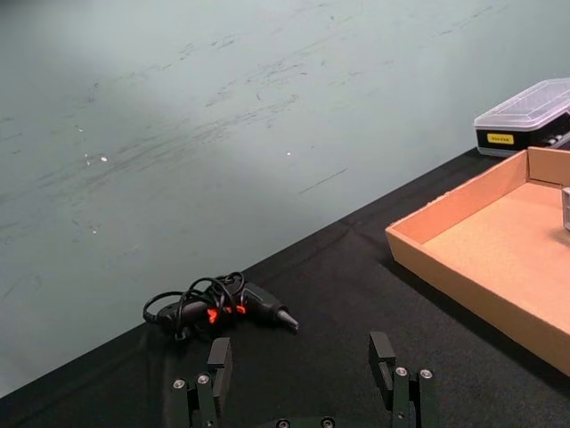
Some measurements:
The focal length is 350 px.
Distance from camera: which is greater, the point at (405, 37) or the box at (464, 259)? the point at (405, 37)
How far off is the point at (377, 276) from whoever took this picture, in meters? 0.361 m
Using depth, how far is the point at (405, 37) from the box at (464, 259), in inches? 22.7 in
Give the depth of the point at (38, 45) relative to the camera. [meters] 0.556 m
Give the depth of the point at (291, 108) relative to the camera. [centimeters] 70.6 cm
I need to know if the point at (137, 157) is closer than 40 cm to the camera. no
